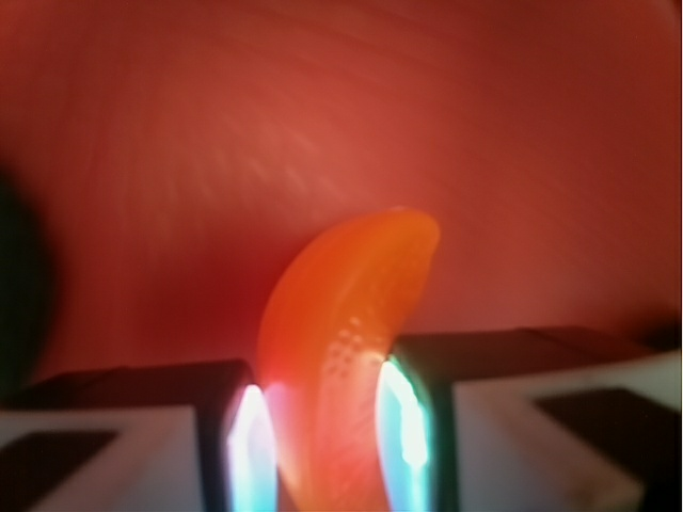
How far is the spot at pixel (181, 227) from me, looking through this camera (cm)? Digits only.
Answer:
7.9
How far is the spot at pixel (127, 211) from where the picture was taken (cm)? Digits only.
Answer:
7.6
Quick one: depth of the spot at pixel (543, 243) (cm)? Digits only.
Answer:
9.5
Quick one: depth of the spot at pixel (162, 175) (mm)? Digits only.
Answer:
77
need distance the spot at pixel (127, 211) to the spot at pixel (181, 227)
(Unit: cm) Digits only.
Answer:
1.2
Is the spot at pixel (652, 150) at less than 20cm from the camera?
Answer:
Yes.
